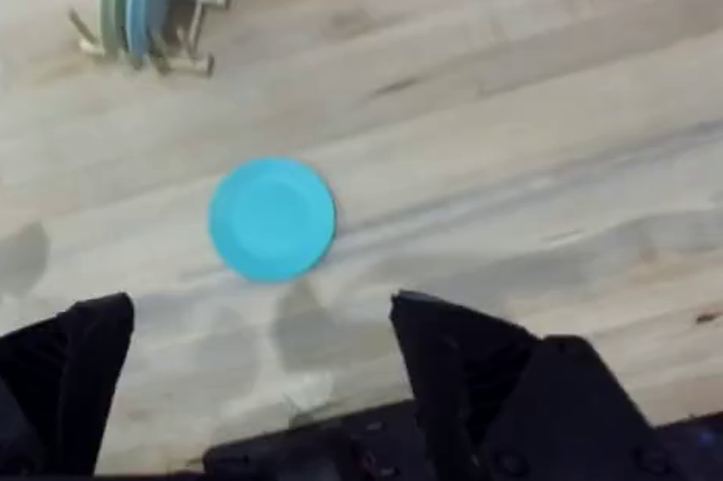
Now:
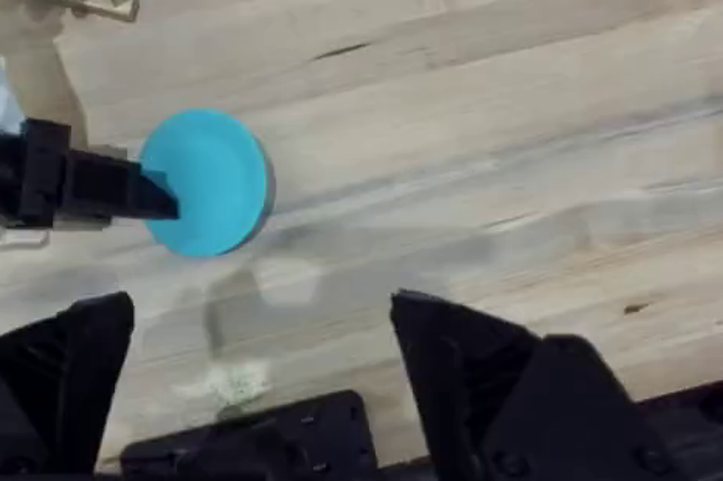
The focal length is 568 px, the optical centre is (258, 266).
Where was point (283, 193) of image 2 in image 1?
[346, 218]
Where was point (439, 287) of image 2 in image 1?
[497, 300]
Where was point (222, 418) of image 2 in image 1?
[295, 424]
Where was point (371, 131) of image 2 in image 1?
[427, 157]
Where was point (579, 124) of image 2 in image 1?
[636, 139]
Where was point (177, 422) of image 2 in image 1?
[254, 429]
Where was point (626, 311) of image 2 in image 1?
[698, 320]
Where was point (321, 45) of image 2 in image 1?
[378, 82]
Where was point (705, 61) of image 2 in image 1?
out of view
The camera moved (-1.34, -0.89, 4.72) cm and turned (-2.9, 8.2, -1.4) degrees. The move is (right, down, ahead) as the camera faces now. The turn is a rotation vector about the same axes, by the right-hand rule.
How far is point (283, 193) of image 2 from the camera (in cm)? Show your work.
In image 1: (346, 218)
Lens distortion: small
Without the rotation = (346, 218) rotated by (2.9, -8.2, 1.4) degrees = (266, 191)
Parallax in x = 266 - 283 = -17 px
Pixels from centre = 266 - 258 = 8 px
Depth = (focal length * move right - pixels from centre * move ahead) / parallax = (568 * (-1.34) - 8 * 4.72) / (-17) = (-761.12 - 37.76) / (-17) = -798.88 / (-17) = 47.0 cm
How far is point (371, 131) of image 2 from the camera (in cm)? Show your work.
In image 1: (427, 157)
Lens distortion: small
Without the rotation = (427, 157) rotated by (2.9, -8.2, 1.4) degrees = (346, 134)
Parallax in x = 346 - 371 = -25 px
Pixels from centre = 346 - 258 = 88 px
Depth = (focal length * move right - pixels from centre * move ahead) / parallax = (568 * (-1.34) - 88 * 4.72) / (-25) = (-761.12 - 415.36) / (-25) = -1176.48 / (-25) = 47.1 cm
